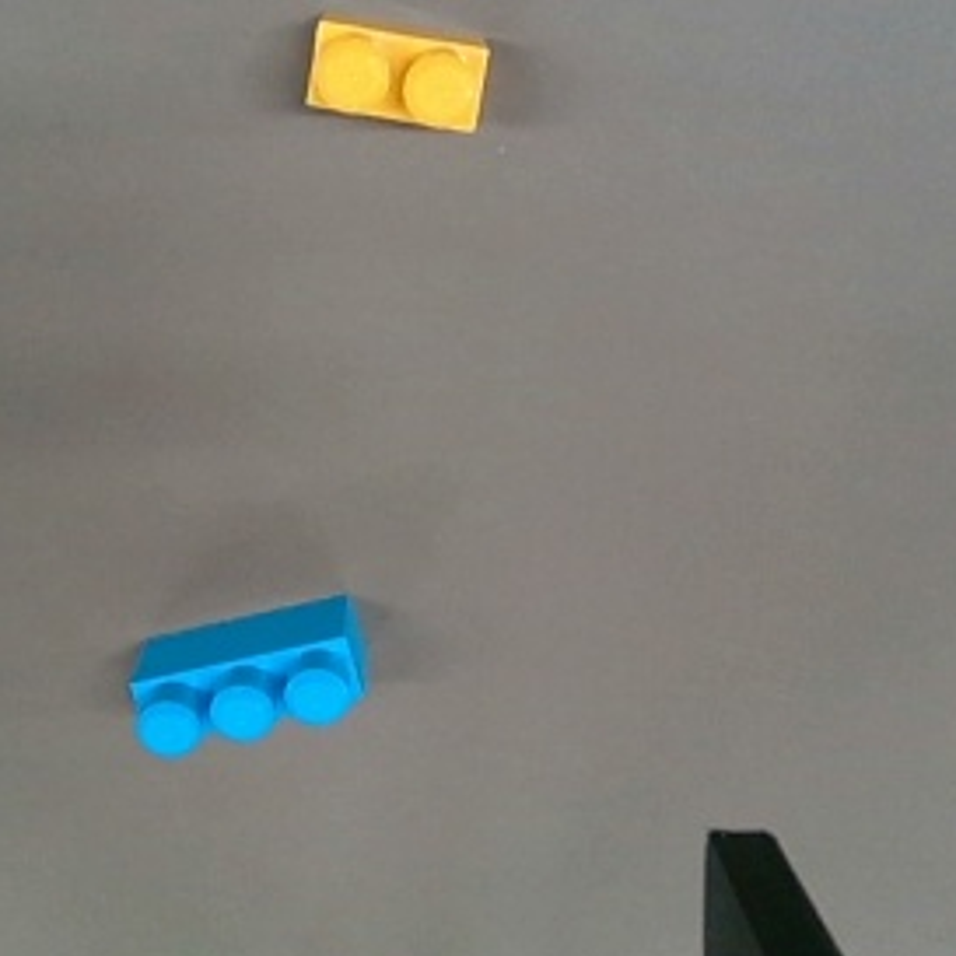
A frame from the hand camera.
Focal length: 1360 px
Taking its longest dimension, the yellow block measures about 2 in.
